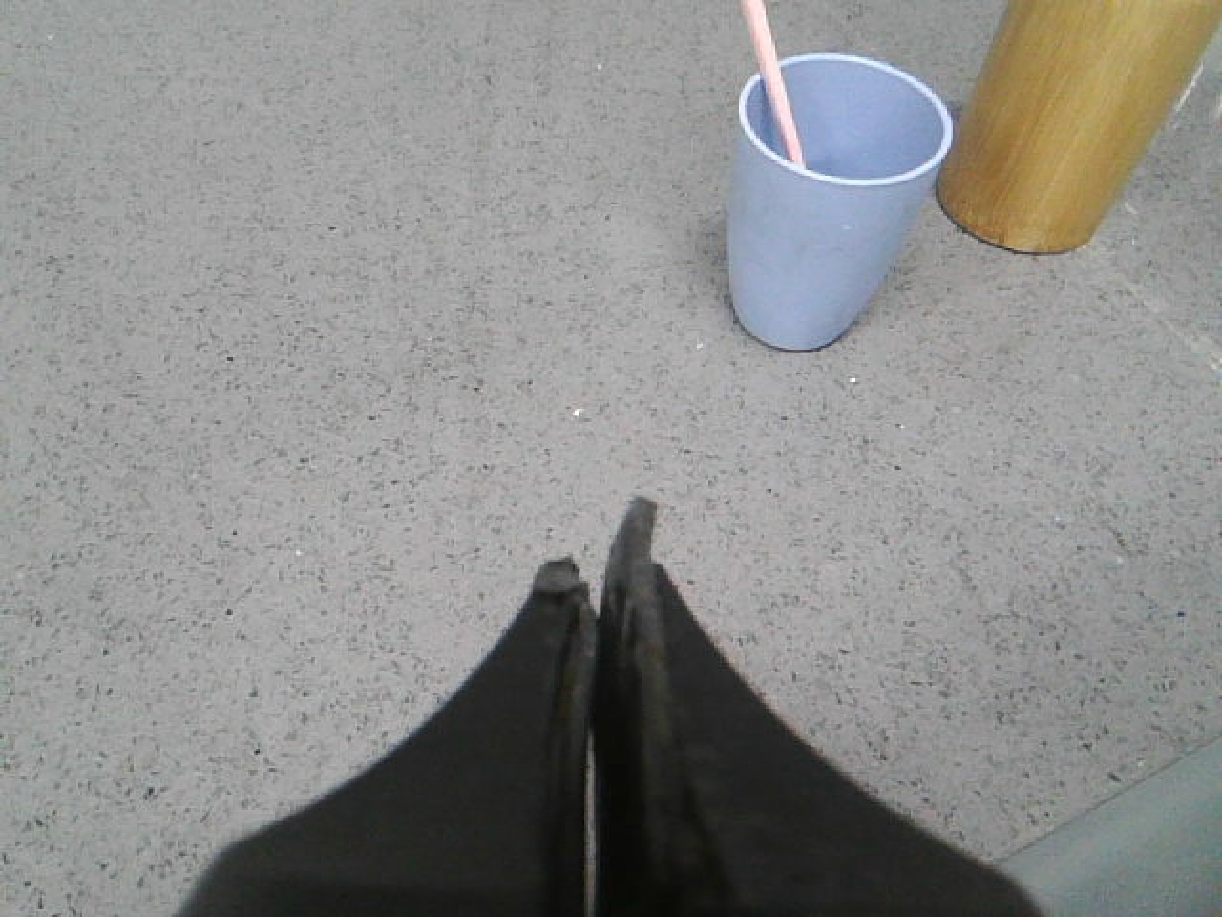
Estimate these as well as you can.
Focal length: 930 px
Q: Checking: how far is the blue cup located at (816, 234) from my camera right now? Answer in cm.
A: 34.5 cm
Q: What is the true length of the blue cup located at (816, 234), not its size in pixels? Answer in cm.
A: 11.6 cm
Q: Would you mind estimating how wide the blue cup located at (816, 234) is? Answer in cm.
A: 6.9 cm
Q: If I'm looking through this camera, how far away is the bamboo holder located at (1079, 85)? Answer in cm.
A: 38.9 cm
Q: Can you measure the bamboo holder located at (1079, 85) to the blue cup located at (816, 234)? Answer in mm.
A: 144 mm
